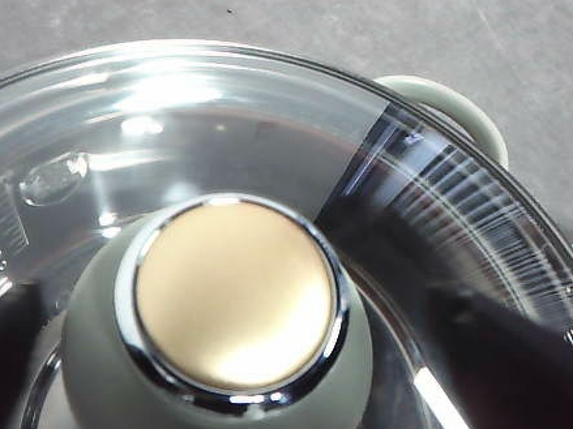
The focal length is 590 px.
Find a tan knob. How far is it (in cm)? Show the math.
Pixel: (234, 288)
Opposite edges: (137, 271), (332, 320)
Span in pixels = √((332 − 137)² + (320 − 271)²) = 201 px
Actual span ≈ 3.9 cm
Distance from the camera = focal length × actual span / span in pixels = 590 × 3.9 / 201 = 11.4 cm
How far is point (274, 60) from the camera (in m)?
0.225
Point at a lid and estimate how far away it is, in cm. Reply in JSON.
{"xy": [5, 188], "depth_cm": 19.3}
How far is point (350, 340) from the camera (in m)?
0.126
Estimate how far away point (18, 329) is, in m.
0.117
